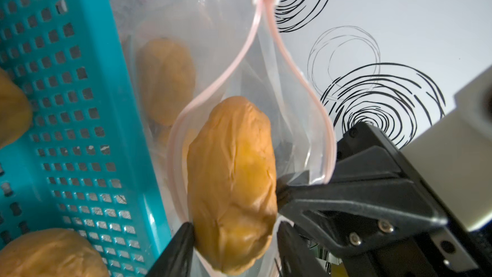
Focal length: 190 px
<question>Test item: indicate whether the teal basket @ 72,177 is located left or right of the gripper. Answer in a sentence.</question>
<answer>Horizontally, the teal basket @ 72,177 is offset from the gripper to the left.</answer>
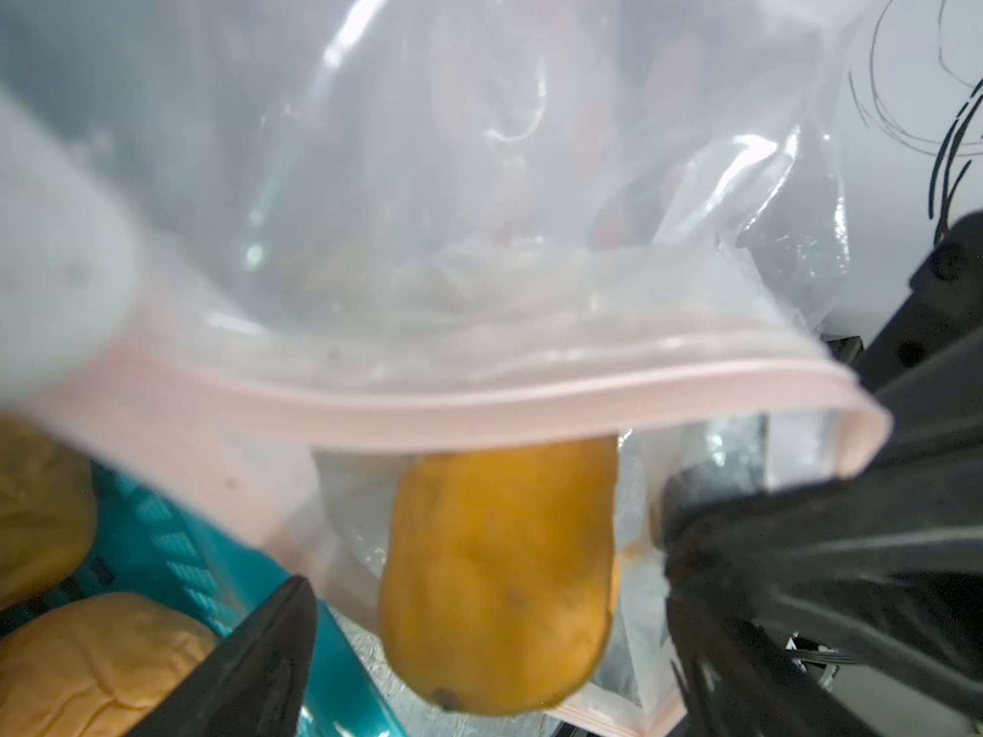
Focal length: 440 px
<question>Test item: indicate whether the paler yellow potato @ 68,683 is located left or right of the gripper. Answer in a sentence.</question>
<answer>Horizontally, the paler yellow potato @ 68,683 is offset from the gripper to the left.</answer>
